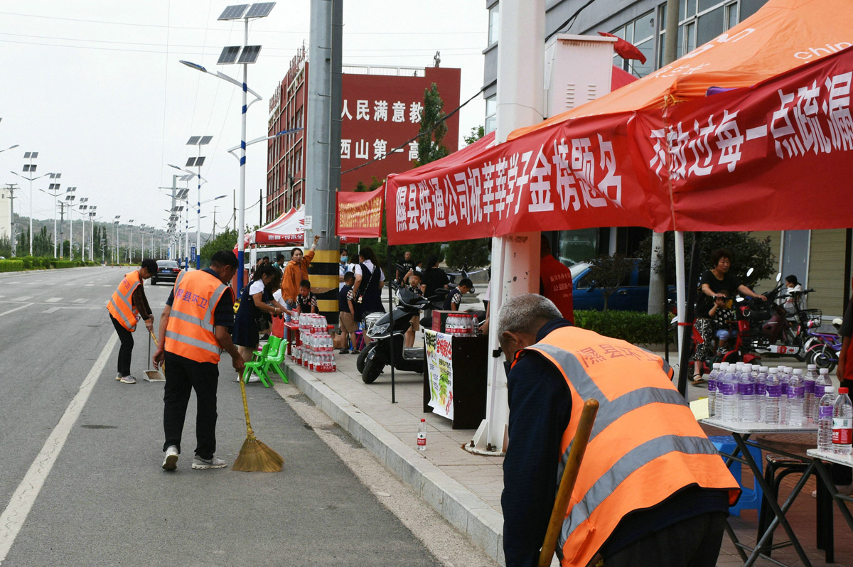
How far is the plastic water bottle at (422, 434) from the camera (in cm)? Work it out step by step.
Opposite edges: (422, 418), (421, 450)
Actual size: about 27.7 cm
Size in pixels = sqrt((422 - 421)^2 + (450 - 418)^2) = 32 px
Focal length: about 800 px
Distance from the camera = focal length * actual size / size in pixels = 800 * 27.7 / 32 = 692.5 cm
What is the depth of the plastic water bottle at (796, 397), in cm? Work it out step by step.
Opposite edges: (795, 368), (795, 426)
Actual size: about 31.4 cm
Size in pixels = 426 - 368 = 58 px
Distance from the camera = focal length * actual size / size in pixels = 800 * 31.4 / 58 = 433.1 cm
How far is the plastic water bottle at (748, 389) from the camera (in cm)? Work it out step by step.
Opposite edges: (747, 363), (747, 422)
Actual size: about 31.9 cm
Size in pixels = 422 - 363 = 59 px
Distance from the camera = focal length * actual size / size in pixels = 800 * 31.9 / 59 = 432.5 cm
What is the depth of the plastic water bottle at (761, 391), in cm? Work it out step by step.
Opposite edges: (762, 366), (758, 422)
Actual size: about 30.5 cm
Size in pixels = sqrt((762 - 758)^2 + (422 - 366)^2) = 56 px
Distance from the camera = focal length * actual size / size in pixels = 800 * 30.5 / 56 = 435.7 cm
